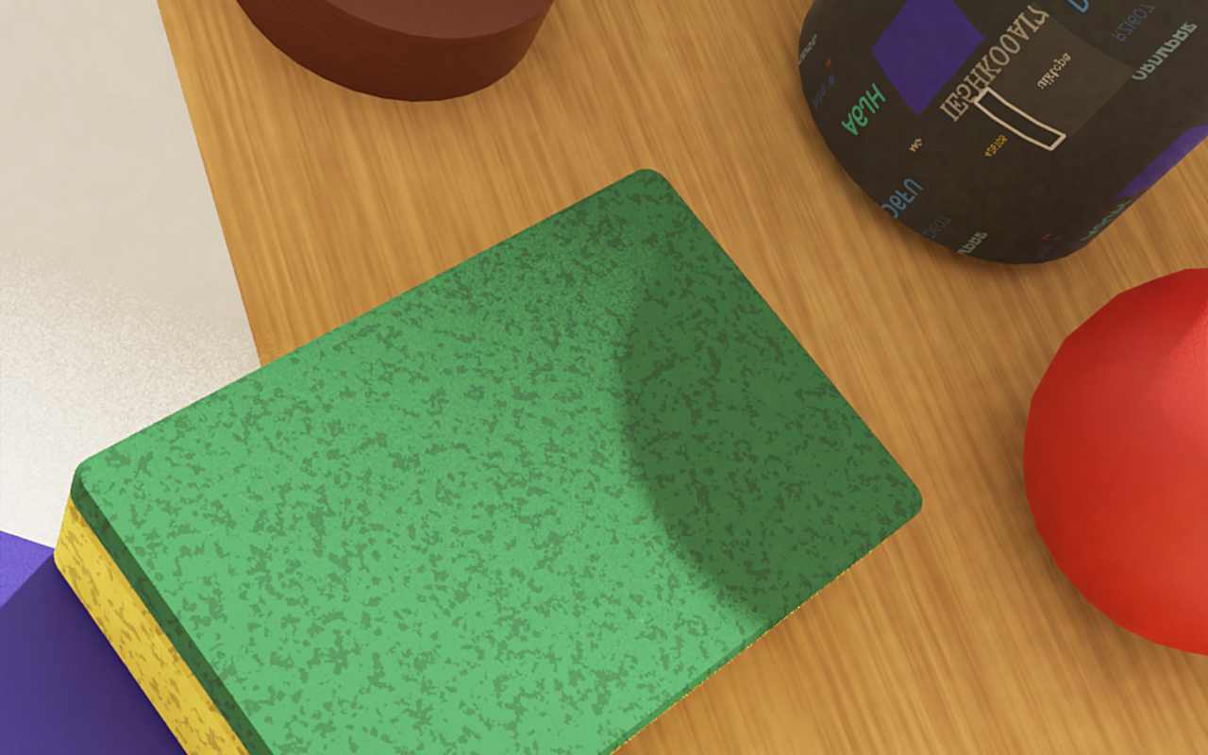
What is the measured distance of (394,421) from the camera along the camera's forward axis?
0.830ft

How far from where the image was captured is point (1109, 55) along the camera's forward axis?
294 mm

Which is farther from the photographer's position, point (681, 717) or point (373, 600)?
point (681, 717)

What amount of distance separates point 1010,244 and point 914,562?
0.070 metres

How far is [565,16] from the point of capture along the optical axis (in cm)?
34.4

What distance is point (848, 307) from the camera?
0.335m

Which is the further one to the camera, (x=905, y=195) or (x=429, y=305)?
(x=905, y=195)

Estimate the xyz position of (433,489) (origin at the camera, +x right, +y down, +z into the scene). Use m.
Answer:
(-0.025, 0.016, 0.250)

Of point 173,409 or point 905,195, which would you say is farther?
point 905,195

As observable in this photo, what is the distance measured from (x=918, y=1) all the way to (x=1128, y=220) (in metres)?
0.091

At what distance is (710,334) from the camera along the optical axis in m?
0.281

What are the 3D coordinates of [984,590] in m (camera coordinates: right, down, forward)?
(0.069, 0.039, 0.315)

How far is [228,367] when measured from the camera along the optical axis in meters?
0.281

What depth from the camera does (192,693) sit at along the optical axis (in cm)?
23.4

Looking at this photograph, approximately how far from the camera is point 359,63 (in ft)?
1.017

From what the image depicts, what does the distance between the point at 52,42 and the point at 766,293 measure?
13.7 centimetres

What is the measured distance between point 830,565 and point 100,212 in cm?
13.3
